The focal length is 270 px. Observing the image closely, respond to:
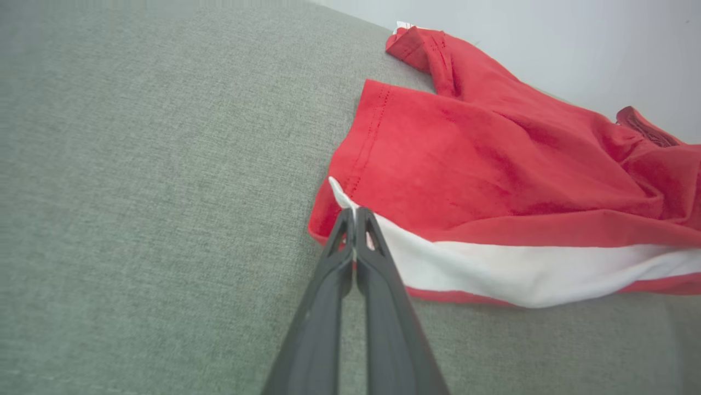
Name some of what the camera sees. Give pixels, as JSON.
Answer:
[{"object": "white band", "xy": [493, 263]}]

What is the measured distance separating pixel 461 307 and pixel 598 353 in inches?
3.74

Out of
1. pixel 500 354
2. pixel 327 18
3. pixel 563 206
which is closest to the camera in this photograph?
pixel 500 354

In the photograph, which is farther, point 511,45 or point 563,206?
point 511,45

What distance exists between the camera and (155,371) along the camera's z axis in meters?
0.100

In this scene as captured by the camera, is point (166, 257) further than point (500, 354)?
No

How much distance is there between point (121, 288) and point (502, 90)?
12.03 inches

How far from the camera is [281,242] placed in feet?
0.439

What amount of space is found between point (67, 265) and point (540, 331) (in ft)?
0.780

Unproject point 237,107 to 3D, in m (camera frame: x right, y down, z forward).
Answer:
(-0.072, -0.065, 0.168)

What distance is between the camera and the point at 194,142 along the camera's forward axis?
0.481 feet

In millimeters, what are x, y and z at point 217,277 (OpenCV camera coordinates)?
(-60, 31, 120)

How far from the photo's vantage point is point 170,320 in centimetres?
10.8

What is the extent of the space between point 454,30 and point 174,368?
0.673 meters

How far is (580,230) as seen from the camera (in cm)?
16.3

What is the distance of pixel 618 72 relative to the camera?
56.8 cm

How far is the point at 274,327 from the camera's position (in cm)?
11.8

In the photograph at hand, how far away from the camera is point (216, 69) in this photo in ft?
0.599
